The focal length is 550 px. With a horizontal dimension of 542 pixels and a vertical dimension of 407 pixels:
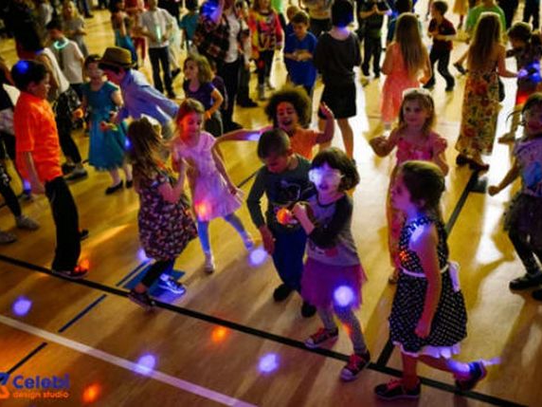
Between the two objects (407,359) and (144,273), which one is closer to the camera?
(407,359)

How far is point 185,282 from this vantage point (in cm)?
400

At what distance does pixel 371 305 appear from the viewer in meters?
3.54

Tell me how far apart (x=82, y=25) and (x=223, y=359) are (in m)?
5.82

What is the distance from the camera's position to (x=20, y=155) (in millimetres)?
3657

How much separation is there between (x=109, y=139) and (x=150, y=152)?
6.54 ft

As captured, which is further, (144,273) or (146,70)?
(146,70)

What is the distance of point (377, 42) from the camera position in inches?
308

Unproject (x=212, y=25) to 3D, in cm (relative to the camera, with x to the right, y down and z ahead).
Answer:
(-64, -196, 609)

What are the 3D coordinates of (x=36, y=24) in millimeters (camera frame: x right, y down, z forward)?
(-2457, -1876, 5814)

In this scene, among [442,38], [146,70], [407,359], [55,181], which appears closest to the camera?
[407,359]

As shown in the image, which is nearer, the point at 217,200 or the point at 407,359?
the point at 407,359

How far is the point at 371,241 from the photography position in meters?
4.23

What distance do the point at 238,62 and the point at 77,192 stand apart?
2.34m

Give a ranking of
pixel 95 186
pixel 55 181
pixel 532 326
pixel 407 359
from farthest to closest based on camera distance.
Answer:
pixel 95 186, pixel 55 181, pixel 532 326, pixel 407 359

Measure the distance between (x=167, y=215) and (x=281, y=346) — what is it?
3.51 feet

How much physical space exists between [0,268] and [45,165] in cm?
119

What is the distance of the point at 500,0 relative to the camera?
9404 mm

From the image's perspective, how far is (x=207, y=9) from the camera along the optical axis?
20.0ft

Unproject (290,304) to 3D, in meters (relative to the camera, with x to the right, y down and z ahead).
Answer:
(0.13, 0.66, 3.65)

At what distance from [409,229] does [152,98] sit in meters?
2.72

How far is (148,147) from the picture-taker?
3.29 m

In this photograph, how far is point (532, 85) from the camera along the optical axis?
508cm
